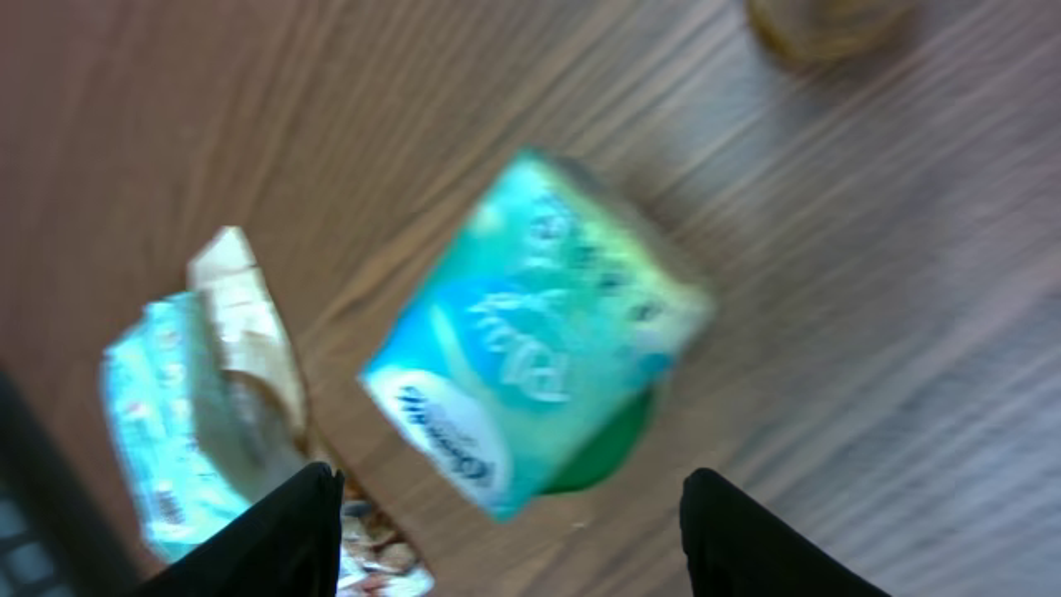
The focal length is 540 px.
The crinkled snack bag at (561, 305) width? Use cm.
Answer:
Maybe 5.1 centimeters.
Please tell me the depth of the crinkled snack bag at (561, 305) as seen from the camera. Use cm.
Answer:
That's 11.0 centimeters.
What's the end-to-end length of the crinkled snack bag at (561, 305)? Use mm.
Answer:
75 millimeters or so.
